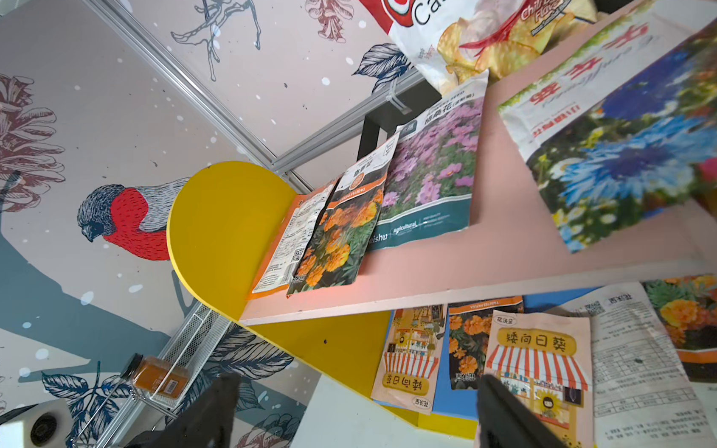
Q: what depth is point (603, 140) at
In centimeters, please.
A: I'd say 14.9cm.
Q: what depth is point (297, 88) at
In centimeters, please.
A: I'd say 58.1cm.
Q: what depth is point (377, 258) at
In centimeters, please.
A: I'd say 22.9cm.
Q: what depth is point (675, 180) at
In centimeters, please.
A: I'd say 11.4cm.
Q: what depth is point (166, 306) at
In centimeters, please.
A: I'd say 63.3cm.
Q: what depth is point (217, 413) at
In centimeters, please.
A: I'd say 8.5cm.
